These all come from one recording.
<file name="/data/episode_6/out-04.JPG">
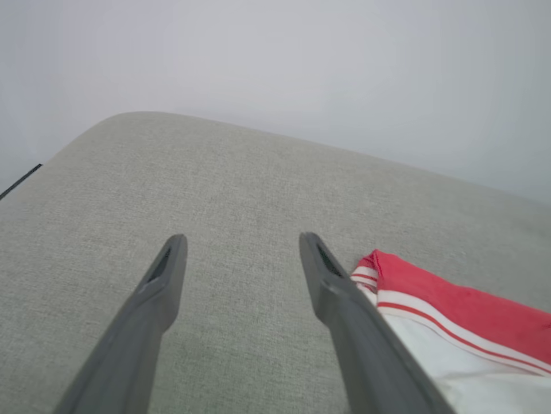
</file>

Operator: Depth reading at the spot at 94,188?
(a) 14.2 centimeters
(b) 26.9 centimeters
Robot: b
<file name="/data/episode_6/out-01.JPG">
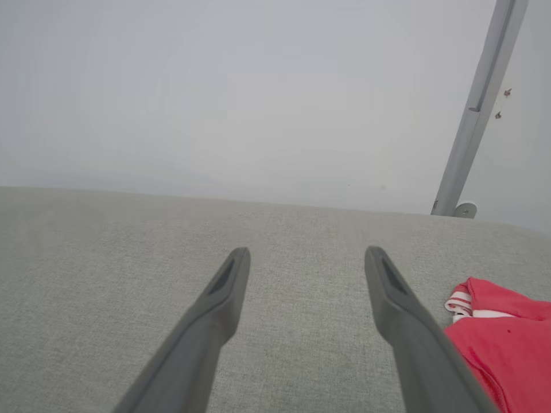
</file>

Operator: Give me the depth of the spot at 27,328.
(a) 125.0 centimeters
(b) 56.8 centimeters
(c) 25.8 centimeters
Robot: c
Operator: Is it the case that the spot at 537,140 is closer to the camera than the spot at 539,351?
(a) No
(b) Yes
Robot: a
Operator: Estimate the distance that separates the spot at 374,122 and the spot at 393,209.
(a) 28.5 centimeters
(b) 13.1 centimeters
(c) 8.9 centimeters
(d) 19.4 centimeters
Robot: d
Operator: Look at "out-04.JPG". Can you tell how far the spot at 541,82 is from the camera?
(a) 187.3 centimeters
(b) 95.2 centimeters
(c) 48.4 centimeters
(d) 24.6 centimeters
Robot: c
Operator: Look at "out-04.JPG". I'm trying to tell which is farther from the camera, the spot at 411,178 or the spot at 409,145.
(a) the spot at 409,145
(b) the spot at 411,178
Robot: a
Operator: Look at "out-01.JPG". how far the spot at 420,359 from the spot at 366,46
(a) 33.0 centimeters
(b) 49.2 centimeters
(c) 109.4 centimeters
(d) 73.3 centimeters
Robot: b
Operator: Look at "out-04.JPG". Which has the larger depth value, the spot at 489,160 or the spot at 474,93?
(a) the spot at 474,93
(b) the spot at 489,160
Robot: b
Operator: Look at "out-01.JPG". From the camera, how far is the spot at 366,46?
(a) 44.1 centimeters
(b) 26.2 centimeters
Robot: a
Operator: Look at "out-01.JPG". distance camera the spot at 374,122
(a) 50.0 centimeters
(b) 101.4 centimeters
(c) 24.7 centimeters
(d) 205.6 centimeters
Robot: a
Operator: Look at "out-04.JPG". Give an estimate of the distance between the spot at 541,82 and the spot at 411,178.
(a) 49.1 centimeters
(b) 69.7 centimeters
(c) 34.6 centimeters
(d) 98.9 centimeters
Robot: c
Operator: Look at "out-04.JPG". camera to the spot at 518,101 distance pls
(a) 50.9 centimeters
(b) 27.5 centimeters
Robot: a
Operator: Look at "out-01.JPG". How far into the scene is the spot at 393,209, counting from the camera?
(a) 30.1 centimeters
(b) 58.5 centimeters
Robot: b
